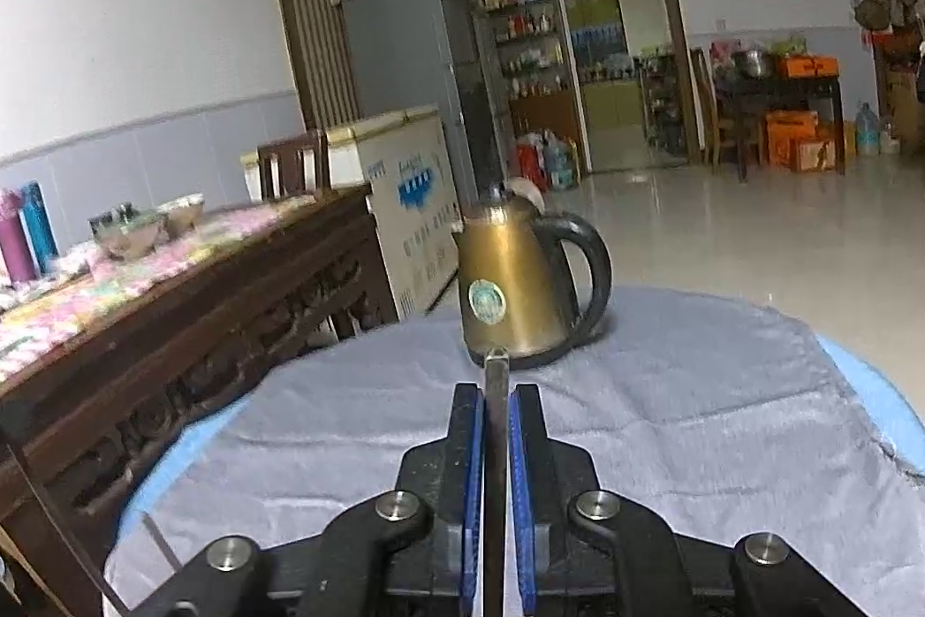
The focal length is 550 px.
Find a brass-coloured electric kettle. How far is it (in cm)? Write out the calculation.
Position in the image: (516, 282)
Edge pixels: (529, 202), (541, 364)
Size in the image = √((541 − 529)² + (364 − 202)²) = 162 px
Actual size ≈ 20.8 cm
Distance = focal length × actual size / size in the image = 550 × 20.8 / 162 = 70.6 cm
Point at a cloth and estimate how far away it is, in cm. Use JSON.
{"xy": [708, 409], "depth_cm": 53.6}
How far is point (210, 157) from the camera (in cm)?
200.1
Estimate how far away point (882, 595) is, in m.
0.260
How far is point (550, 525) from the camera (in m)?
0.081
